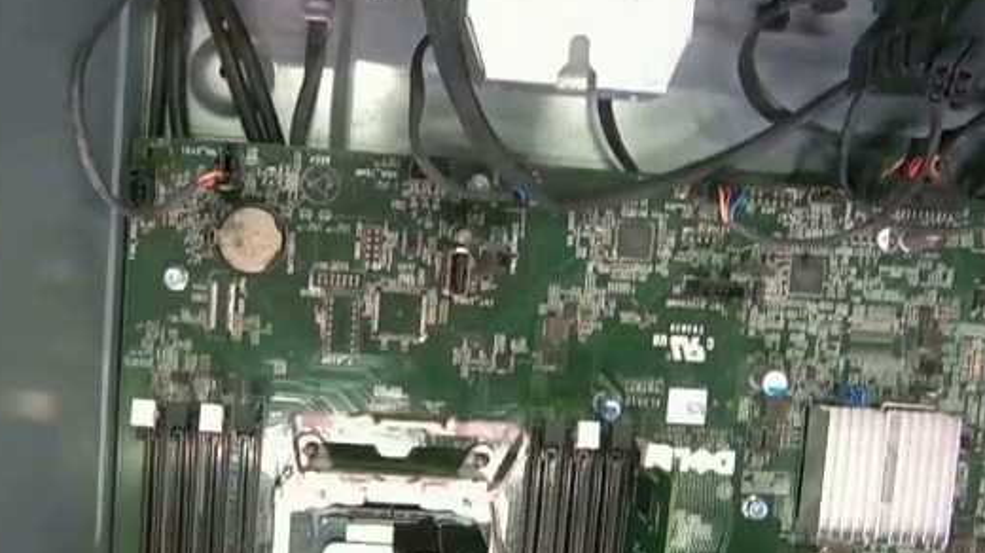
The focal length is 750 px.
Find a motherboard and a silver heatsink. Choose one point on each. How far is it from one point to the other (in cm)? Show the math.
Motherboard: pixel (701, 425), depth ≈ 24.8 cm
Silver heatsink: pixel (877, 463), depth ≈ 23.9 cm
Gap in the image plane ≈ 5.5 cm
Depth gap = 24.8 − 23.9 = 0.9 cm
Straight-line distance = √(gap in the image plane² + depth gap²) = √(5.5² + 0.9²) = 5.6 cm
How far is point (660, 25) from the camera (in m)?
0.158
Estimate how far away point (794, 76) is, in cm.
25.6
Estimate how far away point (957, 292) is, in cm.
24.7
